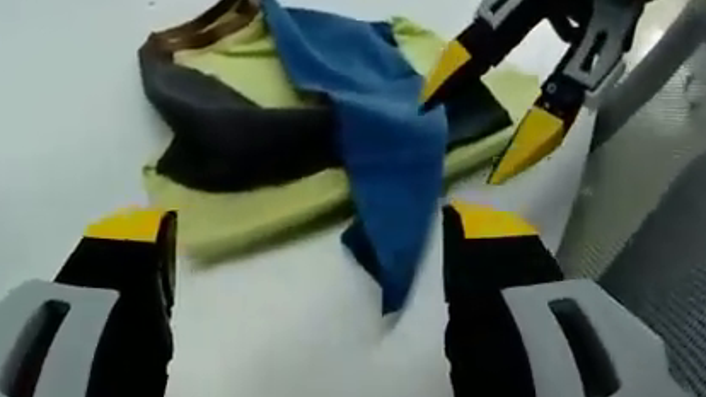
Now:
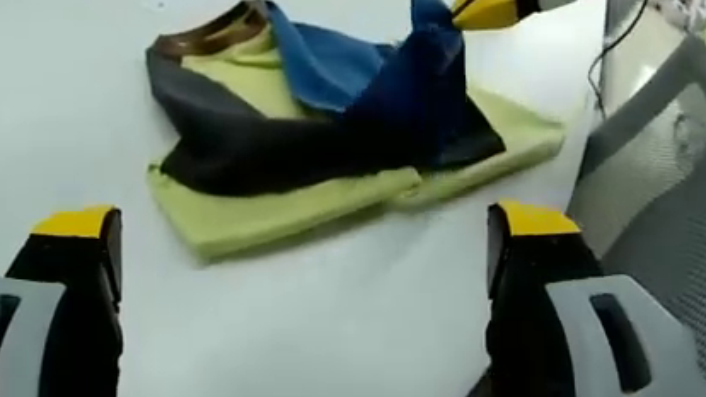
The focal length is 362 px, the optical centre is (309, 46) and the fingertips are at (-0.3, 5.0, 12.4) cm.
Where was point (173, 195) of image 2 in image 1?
[170, 195]
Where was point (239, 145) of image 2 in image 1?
[235, 139]
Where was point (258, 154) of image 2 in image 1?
[255, 146]
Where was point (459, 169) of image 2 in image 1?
[464, 147]
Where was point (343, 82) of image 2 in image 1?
[340, 65]
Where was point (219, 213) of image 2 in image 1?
[218, 210]
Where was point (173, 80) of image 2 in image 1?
[165, 78]
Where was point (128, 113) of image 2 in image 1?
[124, 115]
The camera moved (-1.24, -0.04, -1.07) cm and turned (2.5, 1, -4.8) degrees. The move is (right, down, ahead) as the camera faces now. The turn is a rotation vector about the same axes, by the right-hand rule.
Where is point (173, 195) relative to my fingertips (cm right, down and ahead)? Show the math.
Match in image 1: (170, 195)
Lens distortion: noticeable, but triangulation still works here
With the camera's turn undone = (170, 195) rotated by (-2.5, -1, 4.8) degrees = (147, 202)
Shift in x = 147 - 173 = -26 px
Pixels from centre = 147 - 309 = -162 px
Depth = (focal length · move right - pixels from centre · move ahead) / shift = (362 · (-1.24) - (-162) · (-1.07)) / (-26) = (-448.88 - 173.34) / (-26) = -622.22 / (-26) = 23.9 cm
Right of the camera ≈ -10.1 cm
Down from the camera ≈ 11.0 cm
From the fingertips = (right, down, depth) - fingertips = (-10.1, 11.0, 23.9) - (-0.3, 5.0, 12.4) = (-9.8, 6.0, 11.5) cm
Between the fingers? no
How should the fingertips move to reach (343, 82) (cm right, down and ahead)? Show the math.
Match in image 1: (340, 65)
Lens distortion: small
With the camera's turn undone = (340, 65) rotated by (-2.5, -1, 4.8) degrees = (331, 83)
Shift in x = 331 - 343 = -12 px
Pixels from centre = 331 - 309 = 22 px
Depth = (focal length · move right - pixels from centre · move ahead) / shift = (362 · (-1.24) - 22 · (-1.07)) / (-12) = (-448.88 - (-23.54)) / (-12) = -425.34 / (-12) = 35.4 cm
Right of the camera = (x - centre x) · depth / focal length = (343 - 309) · 35.4 / 362 = 3.3 cm
Down from the camera = (y - centre y) · depth / focal length = (82 - 46) · 35.4 / 362 = 3.5 cm
From the fingertips = (right, down, depth) - fingertips = (3.3, 3.5, 35.4) - (-0.3, 5.0, 12.4) = (3.6, -1.5, 23.0) cm
Between the fingers? no
